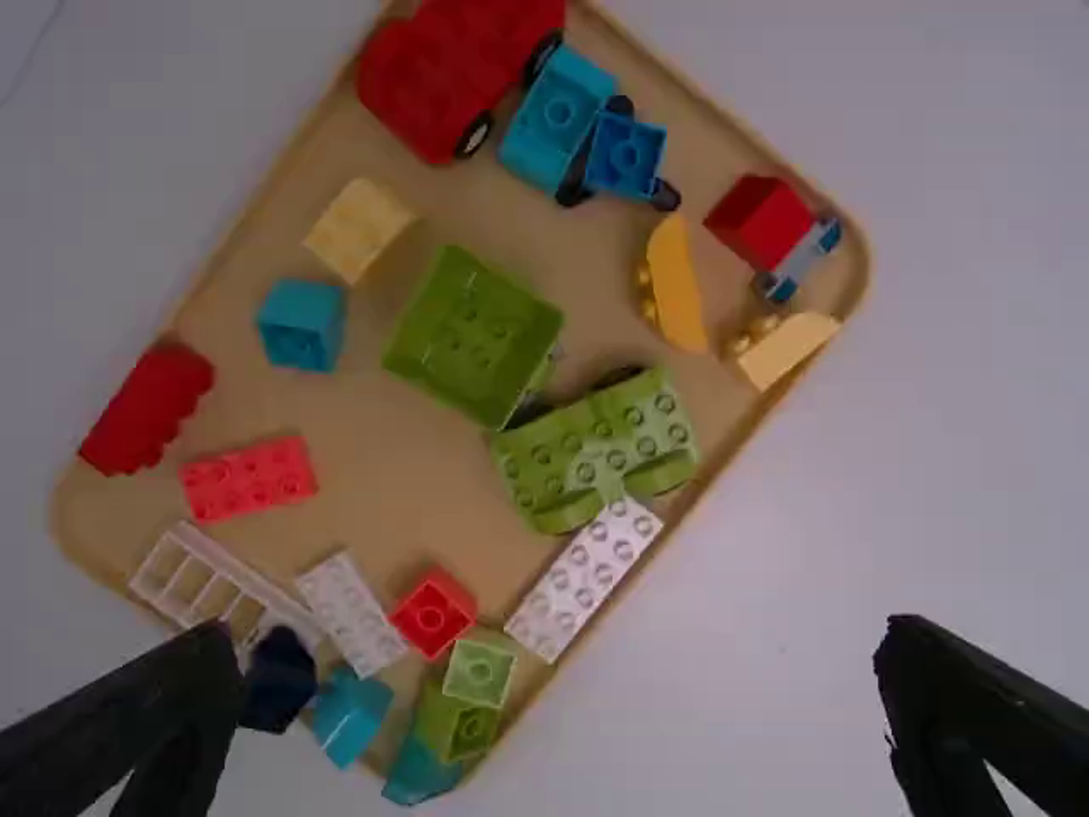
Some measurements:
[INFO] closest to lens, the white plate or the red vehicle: the red vehicle
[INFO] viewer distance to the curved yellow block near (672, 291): 30 cm
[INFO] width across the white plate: 3 cm
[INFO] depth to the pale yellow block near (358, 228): 31 cm
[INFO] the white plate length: 10 cm
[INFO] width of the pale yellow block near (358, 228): 5 cm
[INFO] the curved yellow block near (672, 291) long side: 6 cm
